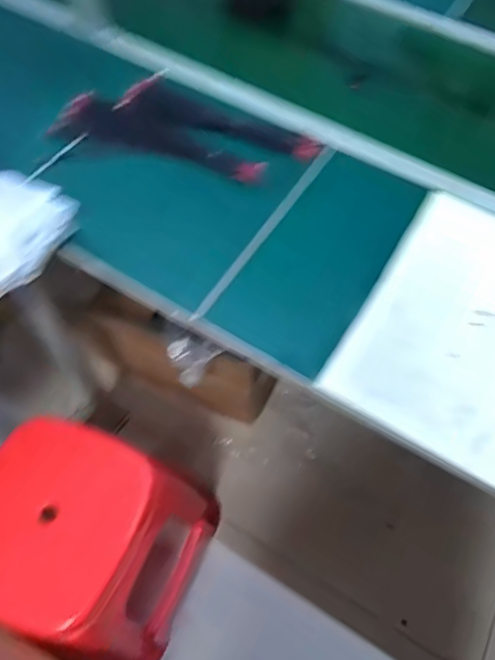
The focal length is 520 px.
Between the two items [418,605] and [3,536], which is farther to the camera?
[418,605]

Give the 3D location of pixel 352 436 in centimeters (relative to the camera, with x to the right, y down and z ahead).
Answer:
(27.3, 26.7, 134.1)

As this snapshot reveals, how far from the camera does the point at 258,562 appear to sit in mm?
1352

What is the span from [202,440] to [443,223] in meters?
0.938

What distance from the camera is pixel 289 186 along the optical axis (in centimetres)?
80.5

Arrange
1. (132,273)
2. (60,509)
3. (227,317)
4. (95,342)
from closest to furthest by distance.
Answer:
(227,317) → (132,273) → (60,509) → (95,342)

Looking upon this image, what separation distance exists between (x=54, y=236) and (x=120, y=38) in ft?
1.724

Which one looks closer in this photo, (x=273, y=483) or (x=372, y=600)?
(x=372, y=600)

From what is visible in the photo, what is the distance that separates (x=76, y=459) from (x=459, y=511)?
2.822ft

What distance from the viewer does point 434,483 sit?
4.088 feet

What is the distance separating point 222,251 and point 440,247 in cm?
33.3

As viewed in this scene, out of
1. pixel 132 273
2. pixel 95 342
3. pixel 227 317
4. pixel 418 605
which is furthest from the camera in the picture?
pixel 95 342

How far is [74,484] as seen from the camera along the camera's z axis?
2.930 feet

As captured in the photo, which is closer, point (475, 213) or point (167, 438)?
point (475, 213)

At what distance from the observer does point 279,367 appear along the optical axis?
664mm

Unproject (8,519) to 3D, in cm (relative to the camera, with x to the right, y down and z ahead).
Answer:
(-35.8, 28.2, 87.2)

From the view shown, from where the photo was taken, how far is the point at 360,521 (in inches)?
51.10

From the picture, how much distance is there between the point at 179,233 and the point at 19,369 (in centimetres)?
86.4

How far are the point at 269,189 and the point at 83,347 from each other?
0.766m

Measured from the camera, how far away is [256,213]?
81.4cm

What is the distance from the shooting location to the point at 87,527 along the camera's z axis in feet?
2.893

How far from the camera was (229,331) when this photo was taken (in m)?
0.694

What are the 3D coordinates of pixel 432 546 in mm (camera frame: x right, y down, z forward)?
(435, 497, 1224)
